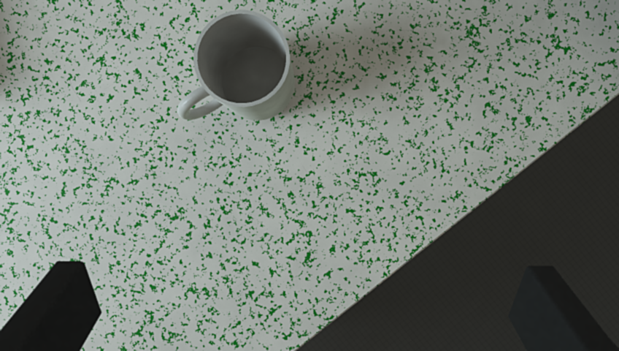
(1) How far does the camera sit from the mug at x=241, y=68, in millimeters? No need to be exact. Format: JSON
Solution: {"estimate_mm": 407}
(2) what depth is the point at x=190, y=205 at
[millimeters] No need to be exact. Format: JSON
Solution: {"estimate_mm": 414}
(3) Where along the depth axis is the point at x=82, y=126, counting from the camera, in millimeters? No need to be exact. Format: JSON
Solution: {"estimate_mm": 413}
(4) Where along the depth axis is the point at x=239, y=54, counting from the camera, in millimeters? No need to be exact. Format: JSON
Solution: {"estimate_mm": 406}
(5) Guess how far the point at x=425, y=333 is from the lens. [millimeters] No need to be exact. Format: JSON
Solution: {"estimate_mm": 1079}
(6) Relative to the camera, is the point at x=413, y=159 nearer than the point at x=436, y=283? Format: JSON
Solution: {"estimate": true}
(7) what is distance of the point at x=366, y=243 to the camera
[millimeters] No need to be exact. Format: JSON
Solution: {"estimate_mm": 414}
